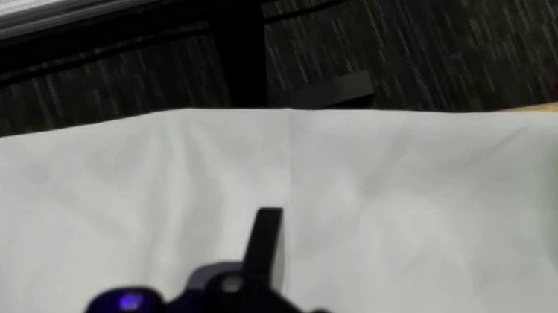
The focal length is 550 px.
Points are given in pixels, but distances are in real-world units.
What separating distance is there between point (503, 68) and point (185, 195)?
131.5cm

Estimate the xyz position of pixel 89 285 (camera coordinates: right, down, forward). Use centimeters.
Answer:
(-10.1, 7.0, 30.3)

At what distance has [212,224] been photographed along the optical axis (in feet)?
1.015

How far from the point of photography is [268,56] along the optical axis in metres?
1.421

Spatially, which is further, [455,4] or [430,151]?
[455,4]

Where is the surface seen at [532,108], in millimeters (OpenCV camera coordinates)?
(153, -29, 318)

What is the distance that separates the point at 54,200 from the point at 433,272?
0.213 meters

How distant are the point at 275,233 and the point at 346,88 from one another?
124.6 centimetres

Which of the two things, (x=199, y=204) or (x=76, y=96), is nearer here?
(x=199, y=204)

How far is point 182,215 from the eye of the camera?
30.9 centimetres

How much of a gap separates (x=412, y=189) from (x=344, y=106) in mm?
1066

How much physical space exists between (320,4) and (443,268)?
123.4 centimetres

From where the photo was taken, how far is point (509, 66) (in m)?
1.422

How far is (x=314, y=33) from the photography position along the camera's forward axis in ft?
4.688

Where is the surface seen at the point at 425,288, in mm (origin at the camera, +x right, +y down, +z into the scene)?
(84, 76, 304)

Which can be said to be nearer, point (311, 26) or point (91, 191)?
point (91, 191)

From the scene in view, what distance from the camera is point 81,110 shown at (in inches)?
56.04

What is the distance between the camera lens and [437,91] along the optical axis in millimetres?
1414

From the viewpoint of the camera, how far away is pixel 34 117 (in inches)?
56.18

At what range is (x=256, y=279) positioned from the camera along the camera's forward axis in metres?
0.117

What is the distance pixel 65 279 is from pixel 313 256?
0.133m
